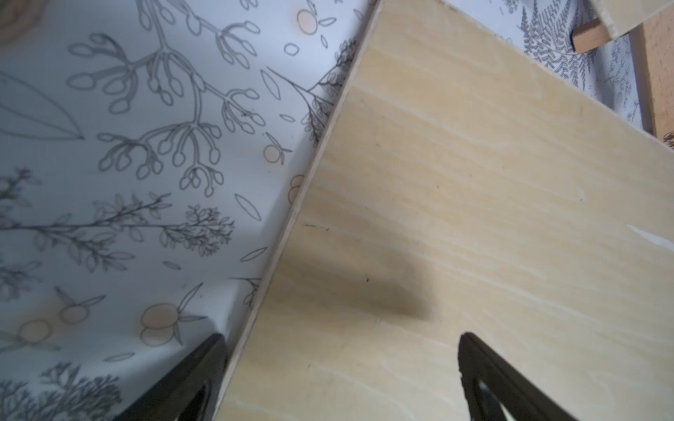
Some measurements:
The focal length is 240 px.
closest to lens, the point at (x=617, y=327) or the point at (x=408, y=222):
the point at (x=408, y=222)
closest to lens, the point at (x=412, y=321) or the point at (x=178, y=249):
the point at (x=178, y=249)
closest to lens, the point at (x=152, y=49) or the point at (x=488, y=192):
the point at (x=152, y=49)
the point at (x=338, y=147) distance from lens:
11.2 cm
